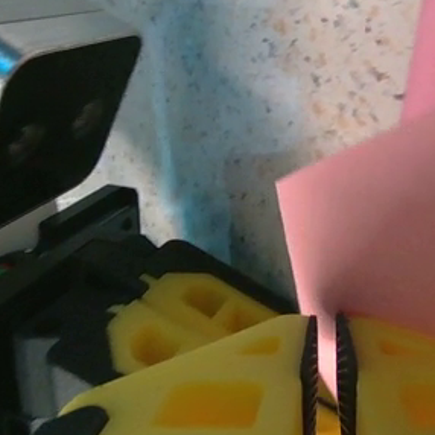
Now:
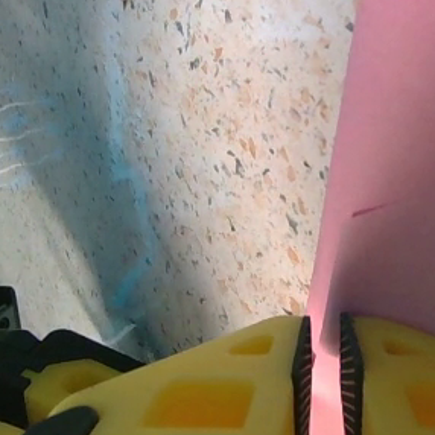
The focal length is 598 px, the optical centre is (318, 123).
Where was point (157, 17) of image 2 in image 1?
out of view
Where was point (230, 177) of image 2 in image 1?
[265, 62]
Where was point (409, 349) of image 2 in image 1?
on the gripper
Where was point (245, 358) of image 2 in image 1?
on the gripper
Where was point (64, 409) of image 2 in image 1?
on the gripper
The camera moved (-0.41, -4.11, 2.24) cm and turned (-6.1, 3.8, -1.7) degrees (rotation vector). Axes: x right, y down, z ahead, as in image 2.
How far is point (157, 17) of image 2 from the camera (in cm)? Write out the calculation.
Same point in image 1: out of view, so can't triangulate
Estimated depth ≈ 12.6 cm
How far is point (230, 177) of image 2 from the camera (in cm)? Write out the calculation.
Same point in image 1: (265, 62)
Lens distortion: small
Without the rotation = (265, 62) rotated by (6.1, -3.8, 1.7) degrees = (226, -6)
Parallax in y = -6 - 177 = -183 px
Pixels from centre = -6 - 123 = -129 px
Depth = (focal length · move down - pixels from centre · move ahead) / parallax = (598 · (-4.11) - (-129) · 2.24) / (-183) = (-2457.78 - (-288.96)) / (-183) = -2168.82 / (-183) = 11.9 cm
